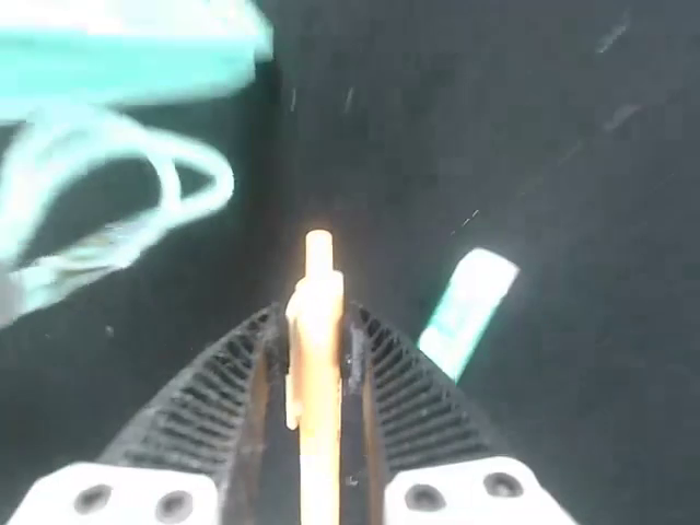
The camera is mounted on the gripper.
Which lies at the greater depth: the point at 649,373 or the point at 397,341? Looks like the point at 649,373.
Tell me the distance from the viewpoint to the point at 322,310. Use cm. It's 12.6 cm away.
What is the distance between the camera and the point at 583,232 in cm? 21.1 cm.
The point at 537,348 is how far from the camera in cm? 21.0 cm or so.
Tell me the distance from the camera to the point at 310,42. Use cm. The depth is 20.1 cm.
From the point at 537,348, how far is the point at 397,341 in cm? About 11.6 cm apart.
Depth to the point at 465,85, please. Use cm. Roughly 20.6 cm.
